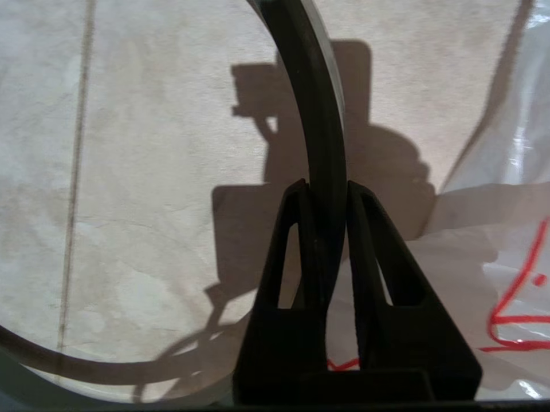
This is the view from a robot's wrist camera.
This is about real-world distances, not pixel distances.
Measure the straight-line distance from the spot at pixel (250,258) to the spot at pixel (173,129). Round it. Reply in plain English.

The 3D distance between the spot at pixel (250,258) and the spot at pixel (173,129) comes to 0.08 m.

How far is the spot at pixel (190,340) from the spot at pixel (138,281)? Round it. Reply in plain English.

The spot at pixel (138,281) lies at a distance from the spot at pixel (190,340) of about 0.04 m.

Measure the straight-line distance from the spot at pixel (251,35) to the spot at pixel (247,202). Round it. Reply in plain English.

Going straight from the spot at pixel (251,35) to the spot at pixel (247,202) covers 0.08 m.

If you measured from the camera, would the spot at pixel (251,35) or the spot at pixel (190,340) be closer? Reply in plain English.

In this photo, of the spot at pixel (251,35) and the spot at pixel (190,340), the one closer to the camera is the spot at pixel (251,35).

Quick one: depth of the spot at pixel (250,258)? Round it. Reply in plain English.

From the lens, the spot at pixel (250,258) is about 0.20 m away.

what is distance of the spot at pixel (138,281) to the camera
Round it. Reply in plain English.

From the viewpoint of this photo, the spot at pixel (138,281) is 0.20 m away.

Give me the depth of the spot at pixel (258,191). Round it. Reply in plain English.

Looking through the camera, the spot at pixel (258,191) is about 0.19 m away.

